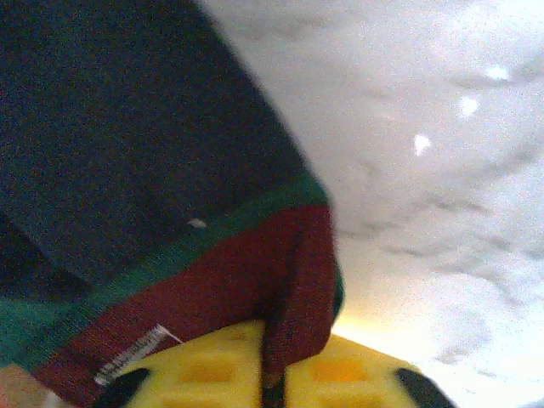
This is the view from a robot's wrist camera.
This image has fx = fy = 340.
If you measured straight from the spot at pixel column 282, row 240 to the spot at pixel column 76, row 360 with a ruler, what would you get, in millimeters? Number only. 67
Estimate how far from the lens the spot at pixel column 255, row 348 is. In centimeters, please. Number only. 7.2
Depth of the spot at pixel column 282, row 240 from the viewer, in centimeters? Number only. 7.6
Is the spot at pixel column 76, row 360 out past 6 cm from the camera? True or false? true
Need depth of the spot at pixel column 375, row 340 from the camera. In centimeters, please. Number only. 9.2
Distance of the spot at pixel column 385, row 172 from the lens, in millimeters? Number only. 69
